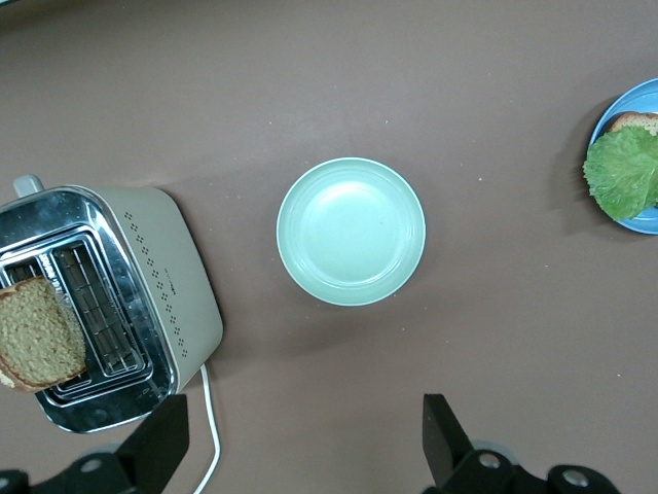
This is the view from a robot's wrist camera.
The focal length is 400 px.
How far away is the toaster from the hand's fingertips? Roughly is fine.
302 mm
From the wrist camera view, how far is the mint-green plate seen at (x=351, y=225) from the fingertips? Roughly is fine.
399 mm
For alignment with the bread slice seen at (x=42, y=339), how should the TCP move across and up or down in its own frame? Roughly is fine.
left: 274 mm, down: 43 mm
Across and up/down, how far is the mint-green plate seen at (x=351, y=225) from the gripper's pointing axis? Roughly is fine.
right: 35 mm, up: 63 mm
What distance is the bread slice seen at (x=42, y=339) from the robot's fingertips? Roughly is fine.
353 mm
